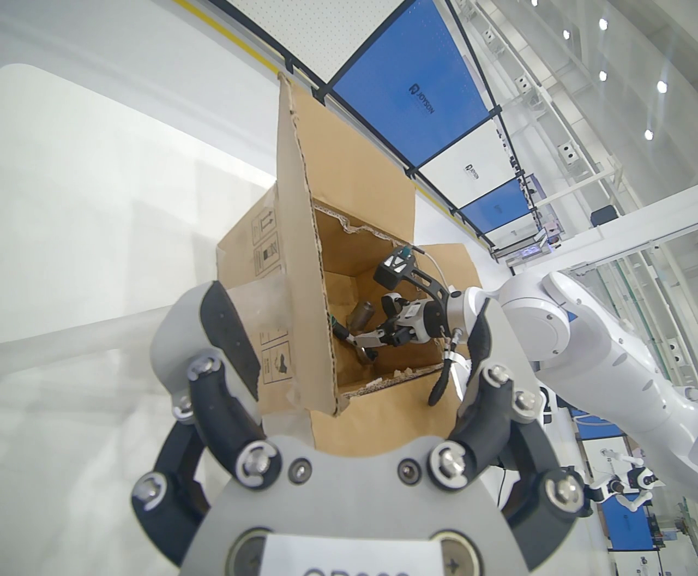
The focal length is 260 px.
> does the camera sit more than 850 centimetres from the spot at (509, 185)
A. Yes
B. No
B.
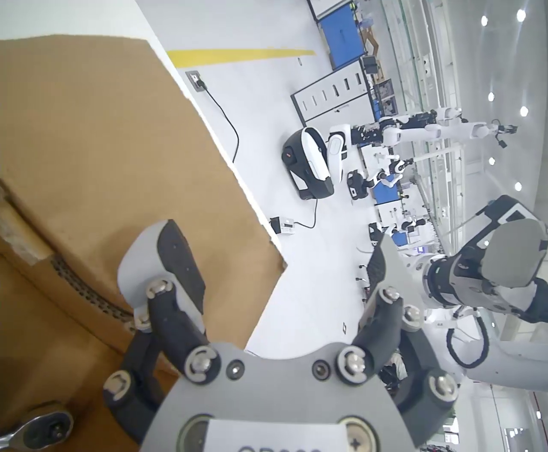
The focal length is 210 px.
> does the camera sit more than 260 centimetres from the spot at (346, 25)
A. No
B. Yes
B.
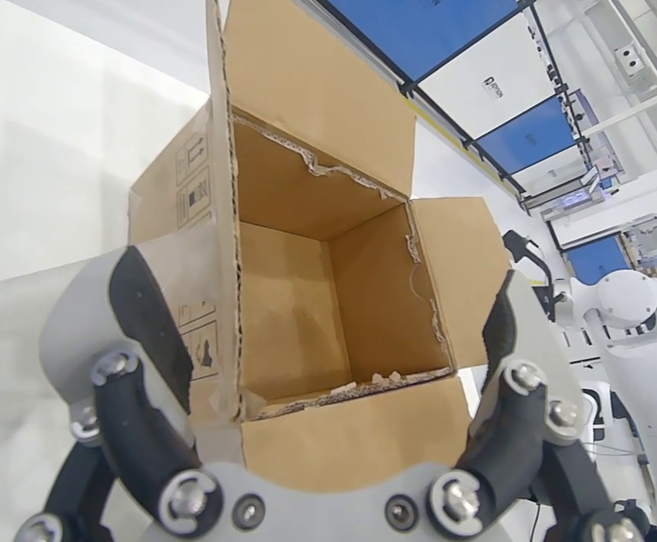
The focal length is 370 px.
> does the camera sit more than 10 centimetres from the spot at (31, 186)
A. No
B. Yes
B.
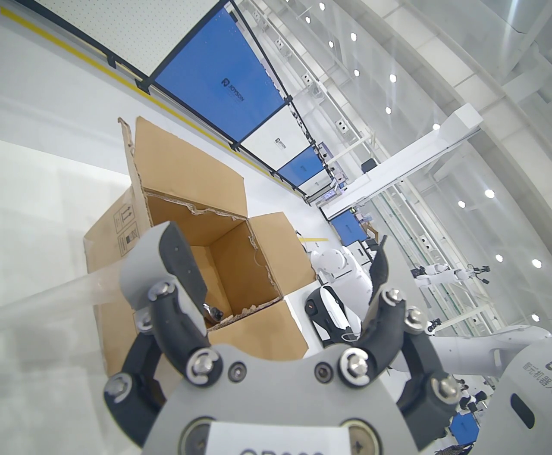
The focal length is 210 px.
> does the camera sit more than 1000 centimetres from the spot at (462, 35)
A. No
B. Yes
A.
